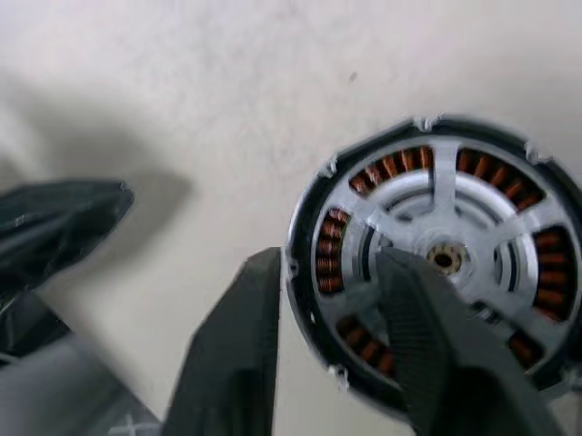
The spoked rotor seen at [455, 227] is at a depth of 3.9 inches.
Pixel [313, 50] is at a depth of 6.0 inches.
Pixel [106, 121] is at a depth of 6.4 inches.
Pixel [376, 114] is at a depth of 5.6 inches.
Pixel [110, 94] is at a depth of 6.5 inches.
Pixel [369, 321] is at a depth of 4.0 inches.
Relative to the camera, pixel [444, 100] sits at a depth of 5.5 inches.
The image puts pixel [141, 132] at a depth of 6.3 inches.
